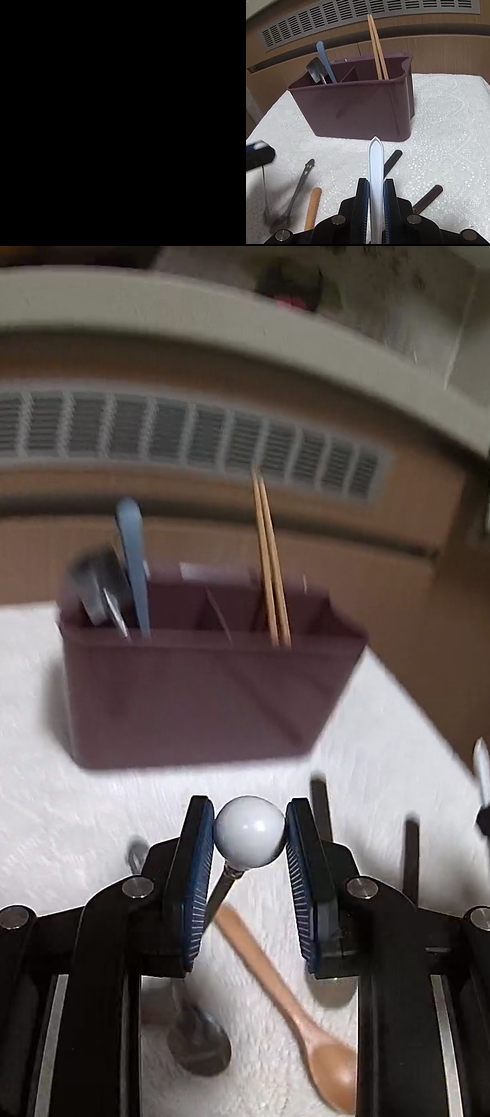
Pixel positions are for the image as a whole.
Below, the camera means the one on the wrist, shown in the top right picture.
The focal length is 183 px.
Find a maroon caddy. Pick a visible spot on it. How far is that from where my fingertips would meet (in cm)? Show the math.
Where the fingertips would meet: at (376, 186), depth ≈ 12.9 cm
Maroon caddy: at (359, 104), depth ≈ 23.8 cm
Ahead = object depth − fingertip depth = 23.8 − 12.9 = 10.9 cm
Right of the fingertips ≈ -2.3 cm
Down from the fingertips ≈ -7.9 cm
Distance = √(ahead² + right² + down²) = √(10.9² + (-2.3)² + (-7.9)²) = 13.7 cm
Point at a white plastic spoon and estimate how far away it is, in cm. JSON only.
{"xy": [375, 201], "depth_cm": 11.9}
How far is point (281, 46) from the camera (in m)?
0.432
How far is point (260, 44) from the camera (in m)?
0.434
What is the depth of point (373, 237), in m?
0.108
